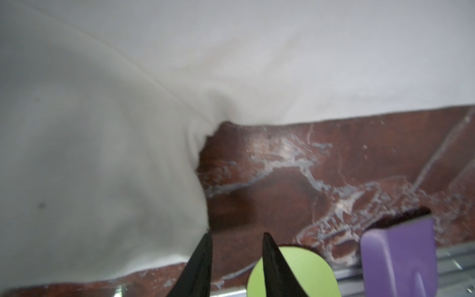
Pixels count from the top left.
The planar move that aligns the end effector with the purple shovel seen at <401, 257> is 12.8 centimetres to the right and 4.0 centimetres down.
